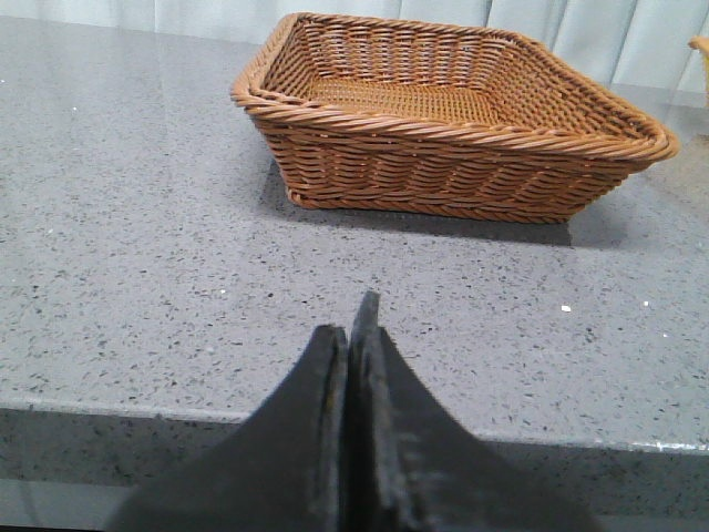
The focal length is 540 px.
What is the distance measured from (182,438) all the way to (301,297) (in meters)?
0.080

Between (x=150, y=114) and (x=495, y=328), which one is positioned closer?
(x=495, y=328)

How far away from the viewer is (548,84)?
17.50 inches

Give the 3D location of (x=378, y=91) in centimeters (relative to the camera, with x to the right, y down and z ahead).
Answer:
(2.3, -15.0, 54.4)

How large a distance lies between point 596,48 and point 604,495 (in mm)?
699

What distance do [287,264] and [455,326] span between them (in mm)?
87

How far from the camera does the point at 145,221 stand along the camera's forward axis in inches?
11.42

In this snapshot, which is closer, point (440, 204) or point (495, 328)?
point (495, 328)

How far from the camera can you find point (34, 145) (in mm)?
361

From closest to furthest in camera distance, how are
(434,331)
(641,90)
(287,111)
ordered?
(434,331) < (287,111) < (641,90)

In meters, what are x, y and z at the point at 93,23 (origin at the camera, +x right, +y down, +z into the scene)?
(-0.347, -0.288, 0.725)

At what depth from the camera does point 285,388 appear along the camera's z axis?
0.089m

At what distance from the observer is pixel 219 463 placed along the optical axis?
65 millimetres

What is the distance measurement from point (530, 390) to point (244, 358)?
110 mm

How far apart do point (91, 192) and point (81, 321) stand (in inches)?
4.72

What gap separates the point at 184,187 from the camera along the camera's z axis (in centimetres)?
32.9

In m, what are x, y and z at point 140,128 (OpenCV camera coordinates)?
(-0.161, -0.085, 0.409)

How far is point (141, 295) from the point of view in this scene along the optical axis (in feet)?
0.770

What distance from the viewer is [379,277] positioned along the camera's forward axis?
0.872 feet

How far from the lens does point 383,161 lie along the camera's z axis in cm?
28.7

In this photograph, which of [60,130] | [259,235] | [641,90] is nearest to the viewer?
[259,235]

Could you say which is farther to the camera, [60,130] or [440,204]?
[60,130]

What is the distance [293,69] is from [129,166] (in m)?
0.162
